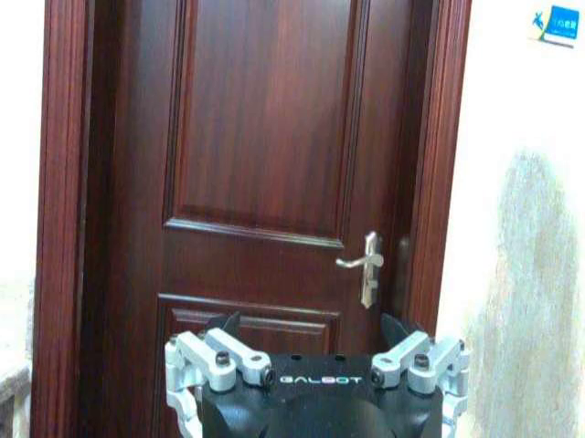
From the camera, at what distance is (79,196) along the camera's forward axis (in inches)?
22.39

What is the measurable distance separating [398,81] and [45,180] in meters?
0.773

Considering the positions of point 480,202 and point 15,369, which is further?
point 480,202

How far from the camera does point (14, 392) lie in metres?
0.537

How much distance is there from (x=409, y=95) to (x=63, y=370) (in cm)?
85.5

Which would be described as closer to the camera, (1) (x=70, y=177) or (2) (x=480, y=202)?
(1) (x=70, y=177)

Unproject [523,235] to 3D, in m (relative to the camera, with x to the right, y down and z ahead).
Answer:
(0.531, 0.025, 0.699)

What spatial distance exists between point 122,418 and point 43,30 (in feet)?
2.071

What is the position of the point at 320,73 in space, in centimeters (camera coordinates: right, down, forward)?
(5.6, -27.1, 72.7)

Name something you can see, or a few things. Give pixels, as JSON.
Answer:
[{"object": "door", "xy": [315, 350]}]

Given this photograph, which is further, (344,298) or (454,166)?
(344,298)

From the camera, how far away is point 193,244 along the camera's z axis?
698 mm

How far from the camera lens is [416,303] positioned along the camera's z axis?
2.170 ft

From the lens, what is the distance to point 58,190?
0.554 meters

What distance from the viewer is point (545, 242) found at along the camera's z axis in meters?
0.706

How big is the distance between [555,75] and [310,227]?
2.051 ft

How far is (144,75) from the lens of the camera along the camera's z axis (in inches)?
26.50

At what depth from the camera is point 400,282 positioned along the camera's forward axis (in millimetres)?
700
